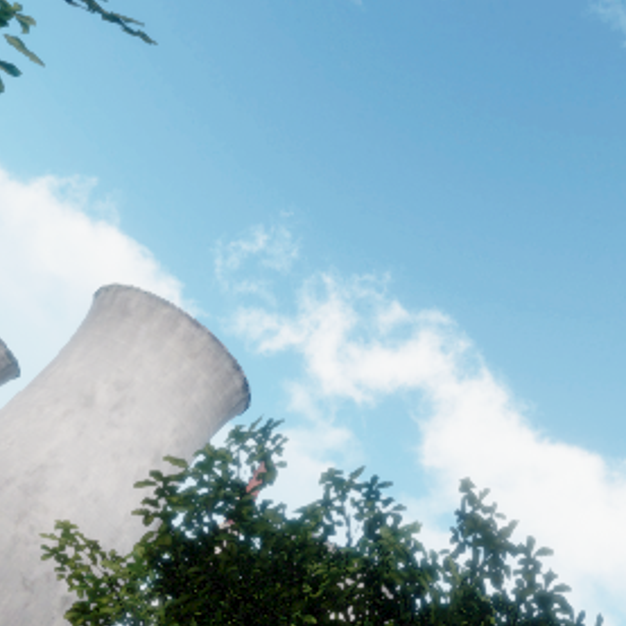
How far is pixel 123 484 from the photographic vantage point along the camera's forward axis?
77.6 m

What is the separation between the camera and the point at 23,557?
67891mm

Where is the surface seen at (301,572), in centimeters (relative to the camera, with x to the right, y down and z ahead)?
(-12, 291, 821)

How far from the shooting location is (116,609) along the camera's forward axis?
395 inches

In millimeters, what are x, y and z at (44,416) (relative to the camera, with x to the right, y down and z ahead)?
(-28768, 11106, 77577)

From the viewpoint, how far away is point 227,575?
8518mm

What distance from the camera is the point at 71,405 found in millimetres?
78573

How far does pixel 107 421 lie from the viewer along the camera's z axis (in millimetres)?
78625

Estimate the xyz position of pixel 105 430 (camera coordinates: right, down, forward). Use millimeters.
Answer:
(-22337, 12618, 78094)

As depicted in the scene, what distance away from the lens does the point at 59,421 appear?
7718cm

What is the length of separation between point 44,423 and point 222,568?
74.9m

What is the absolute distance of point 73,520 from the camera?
72.4m
